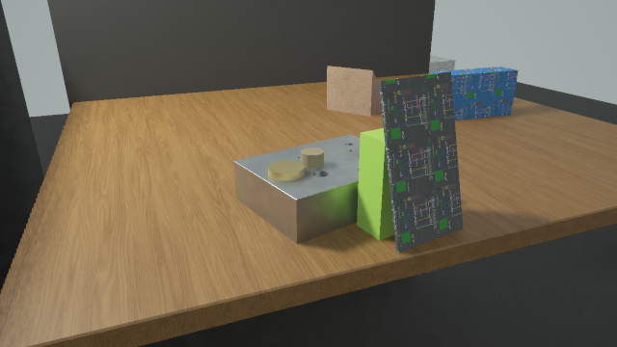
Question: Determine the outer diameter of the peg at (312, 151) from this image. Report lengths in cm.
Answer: 3

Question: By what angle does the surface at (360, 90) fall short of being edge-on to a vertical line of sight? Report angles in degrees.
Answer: 0

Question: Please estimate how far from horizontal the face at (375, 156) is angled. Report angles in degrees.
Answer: 90

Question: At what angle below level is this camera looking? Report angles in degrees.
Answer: 22

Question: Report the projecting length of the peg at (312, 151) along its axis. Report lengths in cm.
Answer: 2

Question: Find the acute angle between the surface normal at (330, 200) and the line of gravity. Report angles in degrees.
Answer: 90

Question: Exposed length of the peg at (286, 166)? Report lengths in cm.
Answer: 1

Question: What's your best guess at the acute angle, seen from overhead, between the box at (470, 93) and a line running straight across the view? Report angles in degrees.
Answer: 20

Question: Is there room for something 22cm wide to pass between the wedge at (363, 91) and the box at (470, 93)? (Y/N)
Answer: N

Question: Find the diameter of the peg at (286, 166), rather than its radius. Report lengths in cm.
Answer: 5

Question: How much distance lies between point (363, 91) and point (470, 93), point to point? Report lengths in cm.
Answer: 24

